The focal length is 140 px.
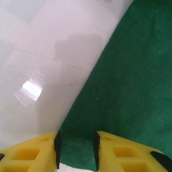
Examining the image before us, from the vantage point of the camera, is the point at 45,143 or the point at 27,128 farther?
the point at 27,128

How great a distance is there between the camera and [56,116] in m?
0.10

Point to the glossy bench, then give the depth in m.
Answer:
(14, 71), 0.090 m

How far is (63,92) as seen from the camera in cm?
9.4

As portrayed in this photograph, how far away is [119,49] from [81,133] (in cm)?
5.9

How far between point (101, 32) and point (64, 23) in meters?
0.02

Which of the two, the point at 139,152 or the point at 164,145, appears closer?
the point at 139,152

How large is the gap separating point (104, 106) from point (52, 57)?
1.80 inches

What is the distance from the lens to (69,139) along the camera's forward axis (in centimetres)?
9.5

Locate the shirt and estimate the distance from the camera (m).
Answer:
(138, 89), 0.091 m

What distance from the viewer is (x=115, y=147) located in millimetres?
72

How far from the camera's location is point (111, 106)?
0.09 meters

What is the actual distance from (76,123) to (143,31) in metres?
0.07

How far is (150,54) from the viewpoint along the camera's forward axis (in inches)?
3.44

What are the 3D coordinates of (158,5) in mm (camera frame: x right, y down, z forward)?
(42, -47, 86)

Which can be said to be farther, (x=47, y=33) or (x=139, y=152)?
(x=47, y=33)

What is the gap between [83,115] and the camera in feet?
0.30

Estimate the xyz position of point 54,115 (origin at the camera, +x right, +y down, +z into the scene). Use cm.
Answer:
(-2.2, 2.1, 9.8)

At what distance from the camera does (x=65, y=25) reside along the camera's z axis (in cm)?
8.5
